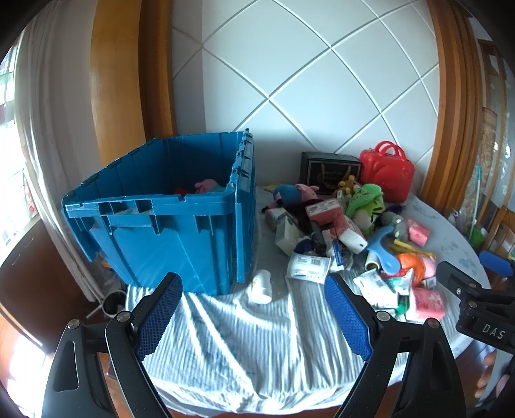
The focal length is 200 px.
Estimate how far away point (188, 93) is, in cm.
75.1
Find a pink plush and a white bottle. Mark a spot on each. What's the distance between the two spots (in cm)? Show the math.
Pink plush: at (206, 186), depth ≈ 79.1 cm
White bottle: at (261, 286), depth ≈ 43.9 cm
Difference across the image ≈ 36.2 cm
Depth difference = 79.1 - 43.9 = 35.2 cm
Distance = sqrt(difference across the image^2 + depth difference^2) = sqrt(36.2^2 + 35.2^2) = 50.5 cm
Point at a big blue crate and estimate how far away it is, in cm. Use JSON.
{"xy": [167, 222], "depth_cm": 31.2}
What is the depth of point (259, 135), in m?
0.880
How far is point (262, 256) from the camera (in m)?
0.578
